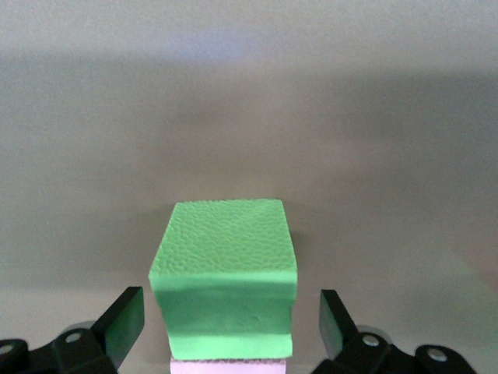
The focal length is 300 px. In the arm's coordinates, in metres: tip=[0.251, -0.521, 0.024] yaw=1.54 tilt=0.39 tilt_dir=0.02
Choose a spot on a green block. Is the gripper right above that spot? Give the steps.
Green block: at (223, 273)
Where the gripper would land: (232, 304)
Error right in the image ≈ -0.001 m
Error up in the image ≈ 0.052 m
Image right, in the arm's axes = (cos(yaw), sin(yaw)) = (cos(1.54), sin(1.54)) = (0.031, 1.000)
Image up, in the arm's axes = (-sin(yaw), cos(yaw)) = (-1.000, 0.031)
Move = error right · image right + error up · image up = -0.001 · (0.031, 1.000) + 0.052 · (-1.000, 0.031) = (-0.052, 0.001) m
New position = tip + move = (0.251, -0.521) + (-0.052, 0.001) = (0.199, -0.520) m
Distance to move = √((-0.052)² + 0.001²) = 0.052 m
Lined up (within 0.02 m)? 0.052 ≥ 0.02, so no
